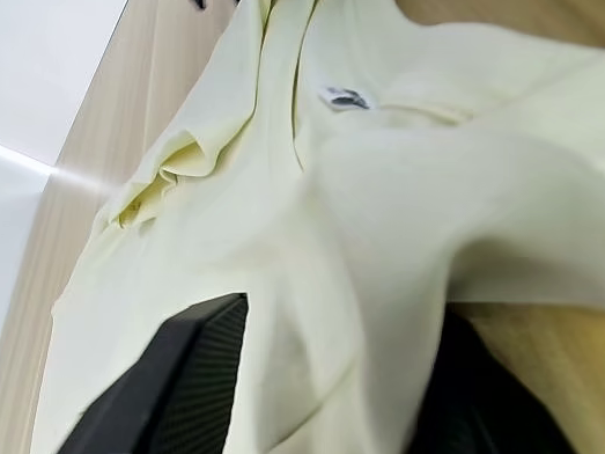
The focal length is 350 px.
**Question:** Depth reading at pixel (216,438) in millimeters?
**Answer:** 73

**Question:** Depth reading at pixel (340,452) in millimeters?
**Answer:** 89

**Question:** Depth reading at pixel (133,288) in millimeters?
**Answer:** 238

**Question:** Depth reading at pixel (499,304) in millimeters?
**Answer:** 75

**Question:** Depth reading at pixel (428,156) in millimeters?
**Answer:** 96

